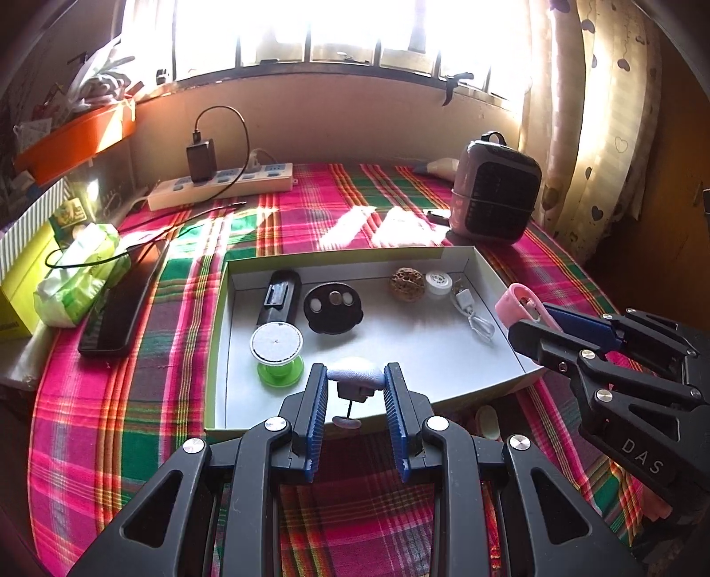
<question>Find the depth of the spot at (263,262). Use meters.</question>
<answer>around 0.223m</answer>
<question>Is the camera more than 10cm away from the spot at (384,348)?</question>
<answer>yes</answer>
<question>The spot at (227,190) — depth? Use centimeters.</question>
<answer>around 36.8cm</answer>
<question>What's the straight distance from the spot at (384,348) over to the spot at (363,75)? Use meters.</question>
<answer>around 0.528m</answer>
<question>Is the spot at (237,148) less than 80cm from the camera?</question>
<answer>yes</answer>
